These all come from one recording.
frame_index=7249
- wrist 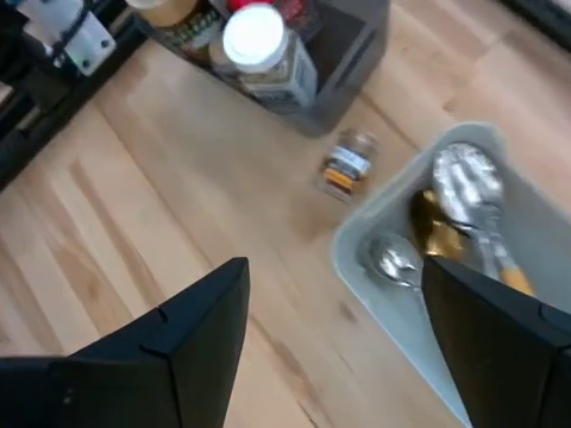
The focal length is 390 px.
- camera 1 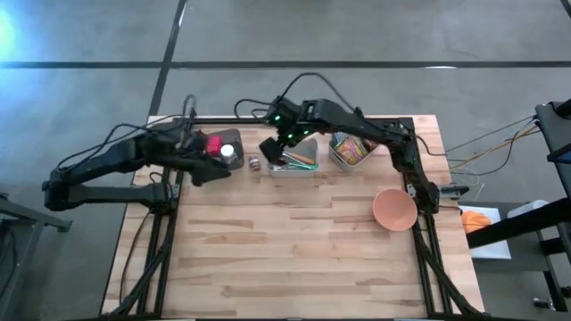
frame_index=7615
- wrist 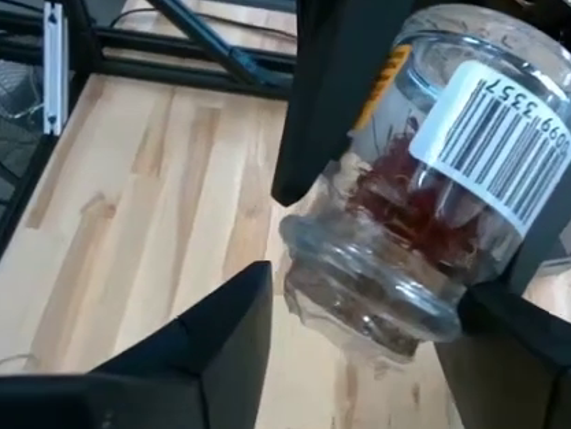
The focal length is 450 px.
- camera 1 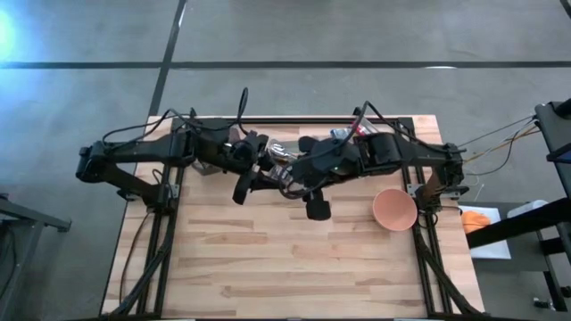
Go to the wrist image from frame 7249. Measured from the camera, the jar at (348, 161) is 308 mm away.
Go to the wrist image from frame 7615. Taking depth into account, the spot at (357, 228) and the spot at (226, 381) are 31 mm apart.
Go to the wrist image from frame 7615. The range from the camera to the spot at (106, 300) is 476 mm.
